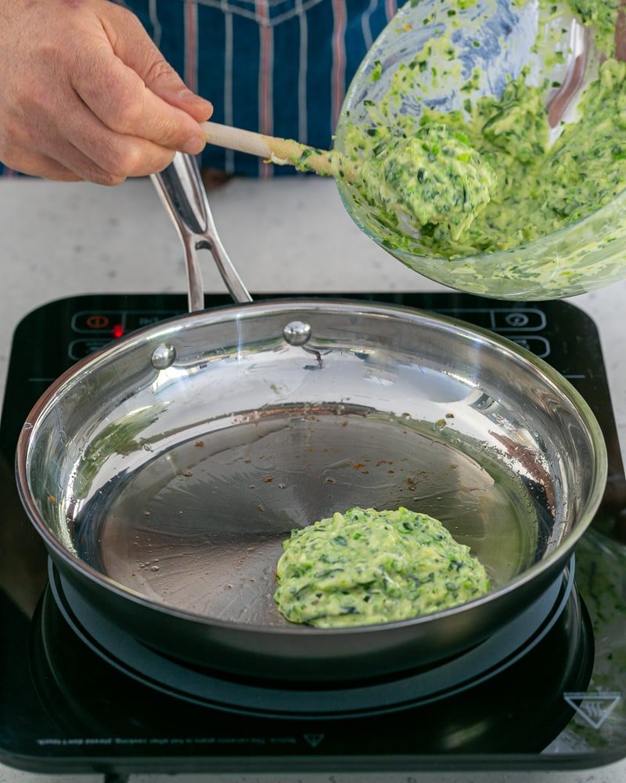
- Pixel (503, 175) is how far from the camera (m)? Leave out the unit.
= 0.745
- In this picture, how far from the camera is the wooden spoon handle at (270, 149) (m)? Leave out the unit.
= 0.707
- Compute the norm of the vector from the wooden spoon handle at (270, 149) to the stainless steel frying pan at (289, 456). Give it in m. Leave out the unit.
= 0.145
- ok so pixel (18, 595) and pixel (390, 95), which one is further away from the camera in this shot
= pixel (390, 95)
- Distance of the pan handle at (196, 227) from the lens (m)? Leave out the unit.
= 0.766
- what depth is the stainless steel frying pan at
Give it in m. Leave out the unit.
= 0.729
